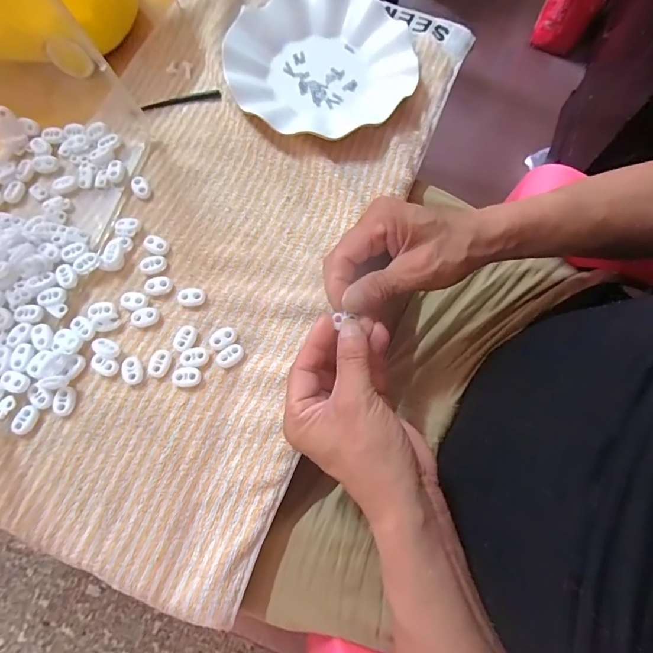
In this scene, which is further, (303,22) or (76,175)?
(303,22)

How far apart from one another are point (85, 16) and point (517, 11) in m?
1.300

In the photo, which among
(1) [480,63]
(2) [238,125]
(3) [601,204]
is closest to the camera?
(3) [601,204]

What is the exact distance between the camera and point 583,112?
0.928 m

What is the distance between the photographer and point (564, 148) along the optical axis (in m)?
0.989

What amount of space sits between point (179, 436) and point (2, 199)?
0.275m

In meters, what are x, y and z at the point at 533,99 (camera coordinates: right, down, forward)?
(0.538, -0.592, 1.076)

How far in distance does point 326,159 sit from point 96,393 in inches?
11.15

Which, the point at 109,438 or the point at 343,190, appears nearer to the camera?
the point at 109,438

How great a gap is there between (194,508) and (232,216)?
24.4 centimetres

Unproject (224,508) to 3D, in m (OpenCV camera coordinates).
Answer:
(-0.075, 0.133, 0.302)

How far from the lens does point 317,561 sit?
0.318 metres

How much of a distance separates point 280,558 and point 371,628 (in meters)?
0.085

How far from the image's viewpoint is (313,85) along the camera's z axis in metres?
0.414

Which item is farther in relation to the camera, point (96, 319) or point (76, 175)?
point (76, 175)

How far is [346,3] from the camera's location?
43.5 centimetres

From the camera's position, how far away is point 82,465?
0.310m

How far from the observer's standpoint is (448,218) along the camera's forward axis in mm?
283

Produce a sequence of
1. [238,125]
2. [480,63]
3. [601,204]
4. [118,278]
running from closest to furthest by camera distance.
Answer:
[601,204] → [118,278] → [238,125] → [480,63]

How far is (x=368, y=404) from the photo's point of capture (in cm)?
24.7

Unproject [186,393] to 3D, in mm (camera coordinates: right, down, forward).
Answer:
(-110, 53, 327)

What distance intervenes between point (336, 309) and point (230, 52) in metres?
0.291

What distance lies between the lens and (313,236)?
36.8 cm
